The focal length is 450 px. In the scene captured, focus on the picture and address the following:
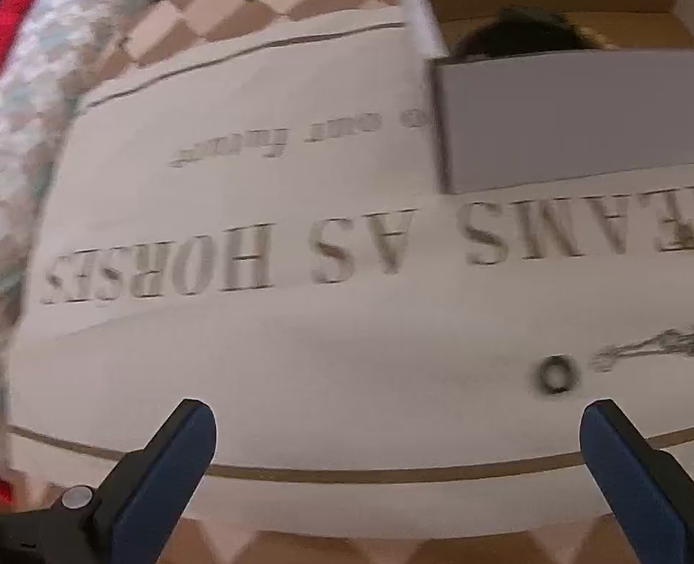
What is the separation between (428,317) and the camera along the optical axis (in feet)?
0.520

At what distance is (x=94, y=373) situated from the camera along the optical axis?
185mm

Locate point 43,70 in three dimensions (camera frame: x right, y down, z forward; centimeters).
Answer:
(-30.3, -20.0, 32.5)

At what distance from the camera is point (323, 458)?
14.8 centimetres

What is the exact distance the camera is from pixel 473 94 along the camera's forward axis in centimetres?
12.2

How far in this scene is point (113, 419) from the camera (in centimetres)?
17.4

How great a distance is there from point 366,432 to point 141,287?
0.405ft

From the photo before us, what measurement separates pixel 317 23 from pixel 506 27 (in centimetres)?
12.5

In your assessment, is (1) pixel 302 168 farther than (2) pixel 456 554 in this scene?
Yes

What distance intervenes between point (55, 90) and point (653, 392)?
18.98 inches

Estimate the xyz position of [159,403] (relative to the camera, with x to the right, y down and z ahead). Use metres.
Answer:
(-0.079, 0.051, 0.171)

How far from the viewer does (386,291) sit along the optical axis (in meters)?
0.166

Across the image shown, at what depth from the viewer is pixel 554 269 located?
153mm

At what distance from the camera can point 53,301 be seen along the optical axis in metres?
0.207

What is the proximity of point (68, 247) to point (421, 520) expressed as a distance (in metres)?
0.225

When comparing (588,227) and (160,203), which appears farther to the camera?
(160,203)

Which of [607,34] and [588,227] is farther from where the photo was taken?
[607,34]

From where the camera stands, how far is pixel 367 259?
0.566 ft

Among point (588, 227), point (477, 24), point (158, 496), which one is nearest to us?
point (158, 496)

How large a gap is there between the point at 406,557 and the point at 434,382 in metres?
0.063

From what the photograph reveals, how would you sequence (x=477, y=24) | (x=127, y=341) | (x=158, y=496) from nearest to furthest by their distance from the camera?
(x=158, y=496) → (x=127, y=341) → (x=477, y=24)

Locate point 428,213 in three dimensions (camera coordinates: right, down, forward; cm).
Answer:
(3.2, -2.7, 17.4)

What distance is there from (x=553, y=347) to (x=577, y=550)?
74 millimetres
